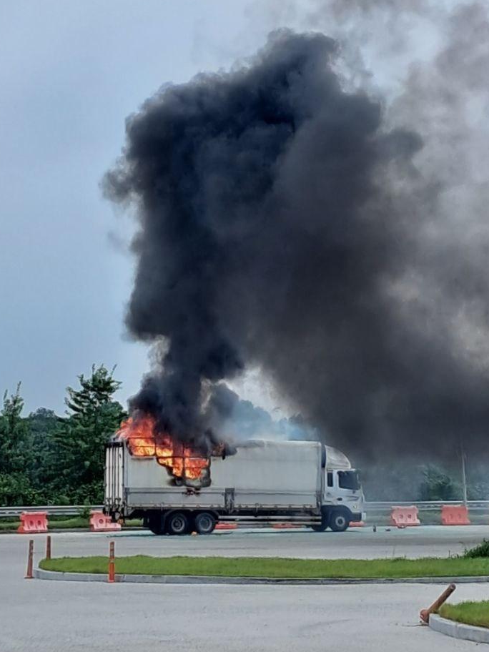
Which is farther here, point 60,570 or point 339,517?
point 339,517

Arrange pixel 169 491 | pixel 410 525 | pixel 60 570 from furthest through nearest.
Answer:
pixel 410 525
pixel 169 491
pixel 60 570

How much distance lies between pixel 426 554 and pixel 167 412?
15615 mm

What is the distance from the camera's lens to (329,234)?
41.4 metres

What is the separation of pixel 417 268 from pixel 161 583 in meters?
24.1

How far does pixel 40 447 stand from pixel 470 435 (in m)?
32.7

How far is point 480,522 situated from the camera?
54.4 m

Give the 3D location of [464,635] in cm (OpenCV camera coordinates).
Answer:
(237, 333, 1251)

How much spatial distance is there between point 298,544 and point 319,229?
497 inches

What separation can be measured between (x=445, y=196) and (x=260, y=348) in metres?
8.82

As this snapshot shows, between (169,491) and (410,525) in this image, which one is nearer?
(169,491)

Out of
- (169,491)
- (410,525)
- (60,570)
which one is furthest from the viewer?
(410,525)

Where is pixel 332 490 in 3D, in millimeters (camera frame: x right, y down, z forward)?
(3249, 6058, 42620)

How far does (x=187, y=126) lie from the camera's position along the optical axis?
4393cm

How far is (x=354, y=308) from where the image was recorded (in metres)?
43.0

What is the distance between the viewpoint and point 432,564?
21669mm

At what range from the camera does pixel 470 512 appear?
6260 cm

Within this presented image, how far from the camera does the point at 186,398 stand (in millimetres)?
42146

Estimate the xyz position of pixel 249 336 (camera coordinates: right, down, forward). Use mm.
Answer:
(172, 380, 42531)

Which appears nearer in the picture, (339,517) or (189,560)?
(189,560)

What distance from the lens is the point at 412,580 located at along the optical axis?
19810mm

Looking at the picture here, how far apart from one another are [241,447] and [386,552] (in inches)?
498

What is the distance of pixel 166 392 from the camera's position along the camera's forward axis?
42302 mm
